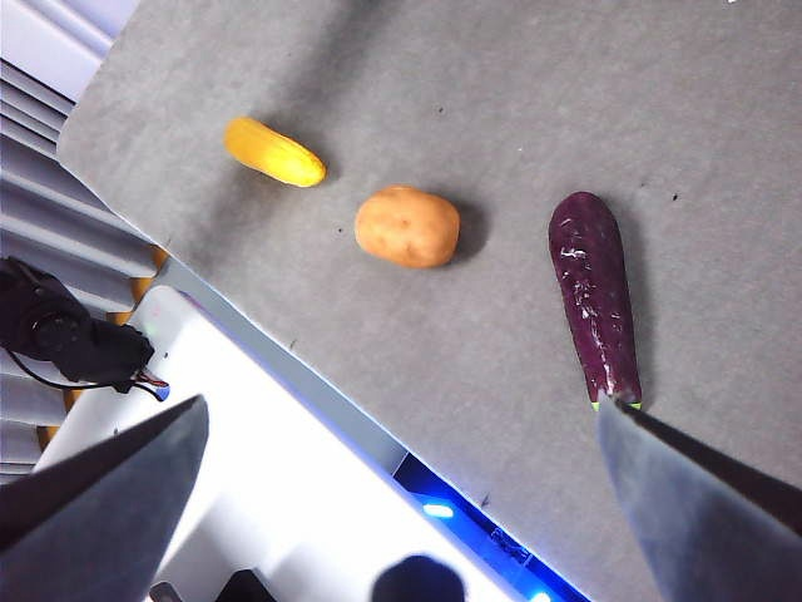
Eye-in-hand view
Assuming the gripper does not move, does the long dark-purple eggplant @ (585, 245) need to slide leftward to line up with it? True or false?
True.
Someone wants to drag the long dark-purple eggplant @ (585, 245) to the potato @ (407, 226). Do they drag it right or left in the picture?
left
